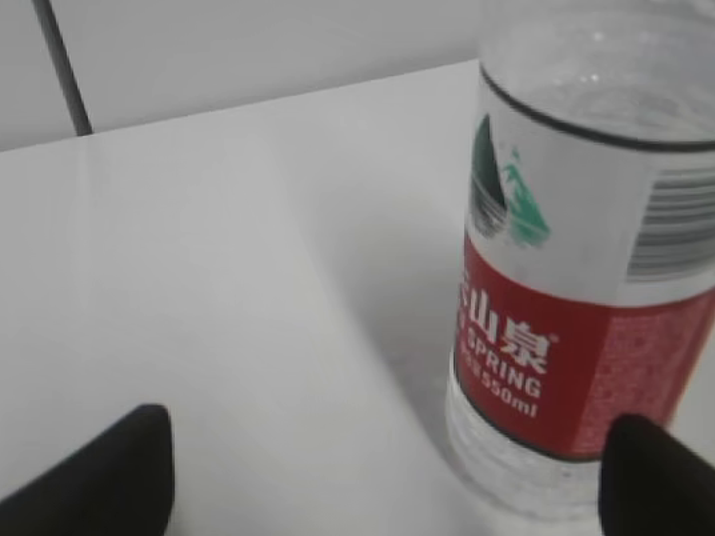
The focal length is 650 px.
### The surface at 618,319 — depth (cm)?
about 12.8 centimeters

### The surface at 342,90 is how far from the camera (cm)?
about 40.5 centimeters

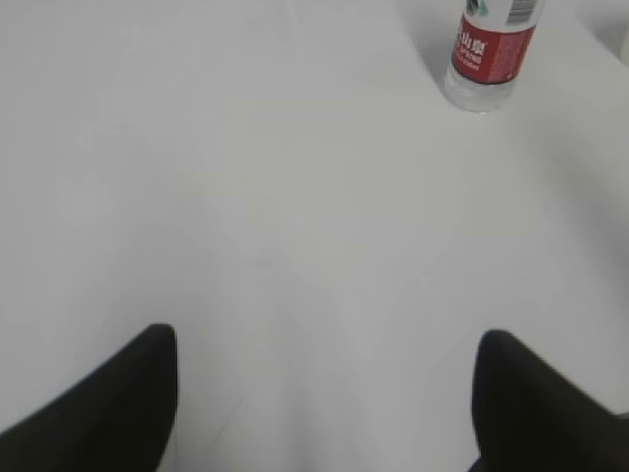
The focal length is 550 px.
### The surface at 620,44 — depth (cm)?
about 55.9 centimeters

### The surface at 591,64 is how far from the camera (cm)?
about 53.8 centimeters

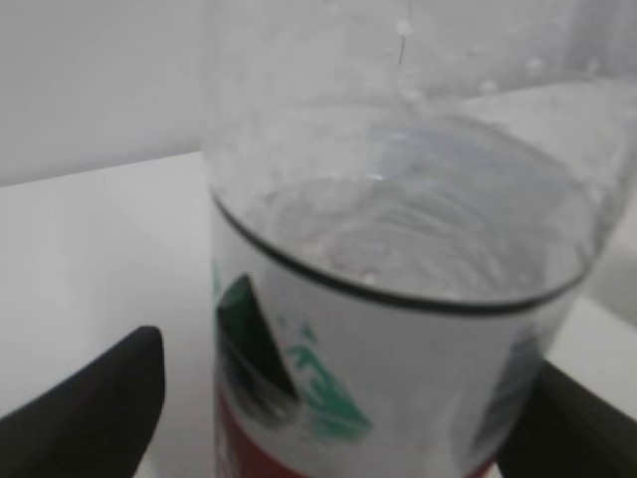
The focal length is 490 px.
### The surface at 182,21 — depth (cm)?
about 30.8 centimeters

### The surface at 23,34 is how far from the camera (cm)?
about 26.4 centimeters

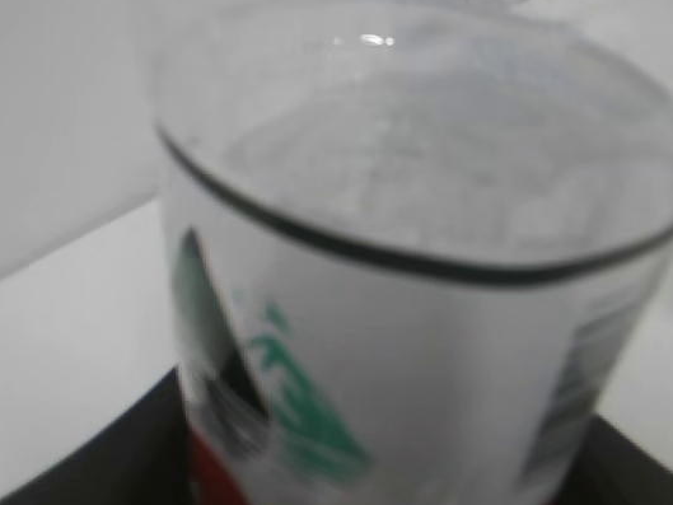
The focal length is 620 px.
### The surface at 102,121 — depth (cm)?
about 31.8 centimeters

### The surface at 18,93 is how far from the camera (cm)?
about 29.0 centimeters

